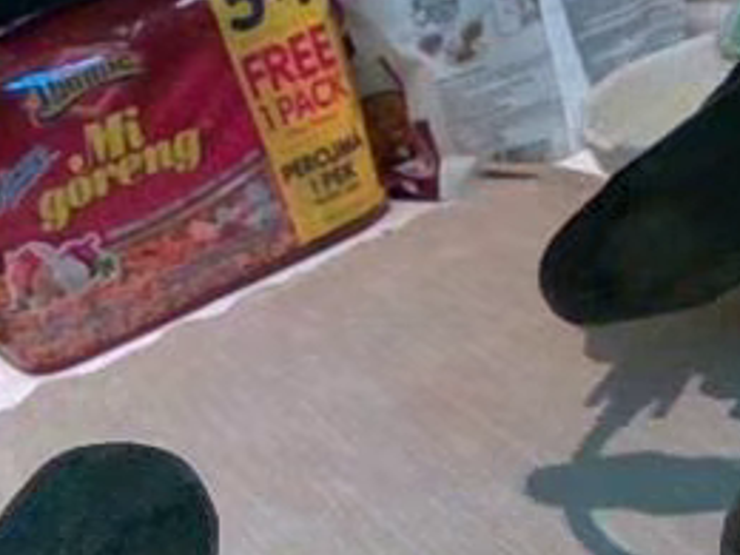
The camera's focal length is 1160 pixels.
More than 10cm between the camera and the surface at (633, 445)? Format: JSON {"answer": true}
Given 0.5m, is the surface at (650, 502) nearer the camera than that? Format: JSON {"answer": true}
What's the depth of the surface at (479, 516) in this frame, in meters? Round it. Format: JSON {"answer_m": 0.28}
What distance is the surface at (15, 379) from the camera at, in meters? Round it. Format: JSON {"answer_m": 0.46}
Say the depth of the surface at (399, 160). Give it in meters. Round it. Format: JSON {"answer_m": 0.51}
